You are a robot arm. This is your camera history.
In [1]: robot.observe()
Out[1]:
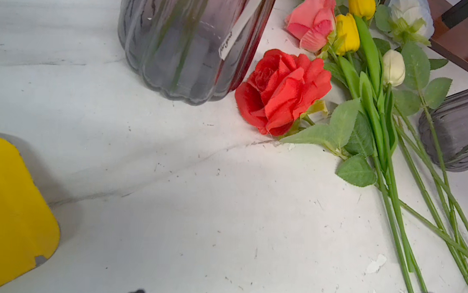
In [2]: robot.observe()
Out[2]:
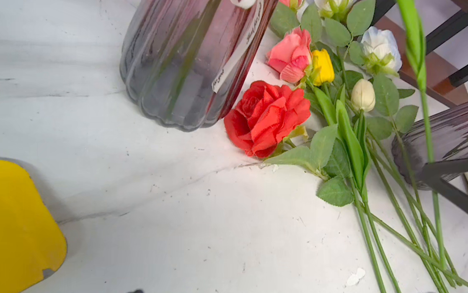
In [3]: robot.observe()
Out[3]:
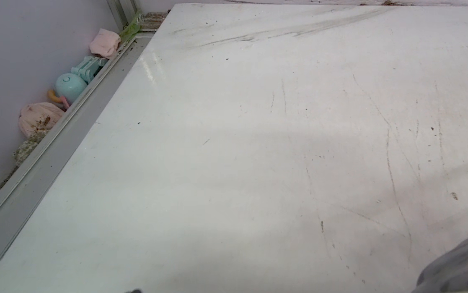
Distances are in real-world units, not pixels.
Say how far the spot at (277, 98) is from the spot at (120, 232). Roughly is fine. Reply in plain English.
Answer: Just about 16 cm.
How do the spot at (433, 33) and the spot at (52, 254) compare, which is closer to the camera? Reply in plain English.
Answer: The spot at (52, 254), it seems.
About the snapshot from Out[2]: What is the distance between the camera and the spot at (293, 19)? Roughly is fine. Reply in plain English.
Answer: Somewhere near 39 cm.
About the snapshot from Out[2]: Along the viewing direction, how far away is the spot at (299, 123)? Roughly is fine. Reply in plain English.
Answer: Its depth is about 28 cm.
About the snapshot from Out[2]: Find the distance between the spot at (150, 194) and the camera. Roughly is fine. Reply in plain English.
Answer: That's 24 cm.
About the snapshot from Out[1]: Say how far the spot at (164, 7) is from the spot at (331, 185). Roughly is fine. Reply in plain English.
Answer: Close to 21 cm.
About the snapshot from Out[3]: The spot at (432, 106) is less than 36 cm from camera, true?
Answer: Yes.
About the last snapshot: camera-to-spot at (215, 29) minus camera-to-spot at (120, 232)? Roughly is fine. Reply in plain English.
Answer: 16 cm more distance.
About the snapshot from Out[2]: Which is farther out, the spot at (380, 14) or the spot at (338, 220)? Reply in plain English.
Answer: The spot at (380, 14) is further.
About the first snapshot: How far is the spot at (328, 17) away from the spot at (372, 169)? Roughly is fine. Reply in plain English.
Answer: My estimate is 16 cm.
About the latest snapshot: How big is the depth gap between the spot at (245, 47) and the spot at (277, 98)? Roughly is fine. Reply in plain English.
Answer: That's about 6 cm.
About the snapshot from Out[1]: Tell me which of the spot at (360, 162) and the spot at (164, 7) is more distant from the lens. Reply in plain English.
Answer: Looks like the spot at (360, 162).
